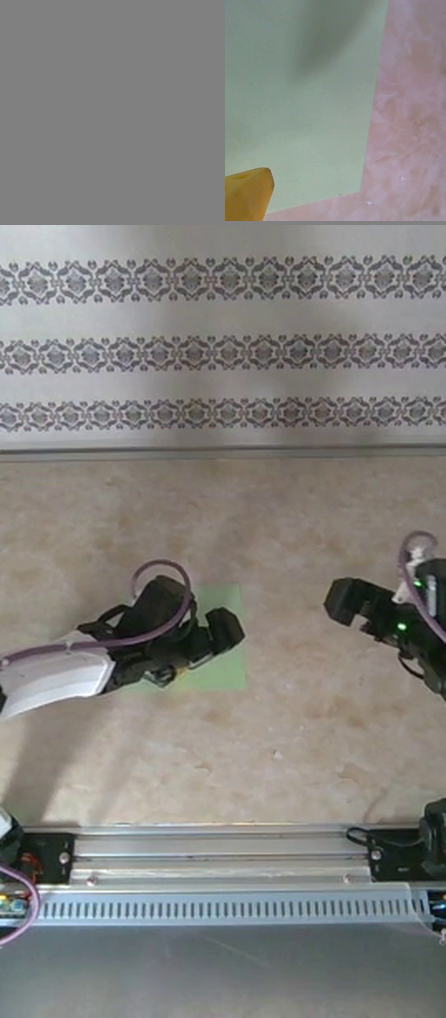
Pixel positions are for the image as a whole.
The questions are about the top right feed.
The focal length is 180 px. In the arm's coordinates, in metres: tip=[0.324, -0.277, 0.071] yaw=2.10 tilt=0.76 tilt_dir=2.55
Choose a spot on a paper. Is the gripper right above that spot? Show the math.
Paper: pixel (300, 101)
Where the gripper would land: (312, 148)
Offset right in the image: about -0.008 m
Offset up in the image: about 0.036 m
Image right, in the arm's axes = (cos(yaw), sin(yaw)) = (cos(2.10), sin(2.10)) = (-0.505, 0.863)
Image up, in the arm's axes = (-sin(yaw), cos(yaw)) = (-0.863, -0.505)
Move = offset right * image right + offset up * image up = -0.008 * (-0.505, 0.863) + 0.036 * (-0.863, -0.505) = (-0.027, -0.025) m
Target = tip + move = (0.324, -0.277) + (-0.027, -0.025) = (0.297, -0.302) m
Distance to move = sqrt((-0.027)^2 + (-0.025)^2) = 0.037 m
Lined up (within 0.02 m)? 0.037 >= 0.02, so no
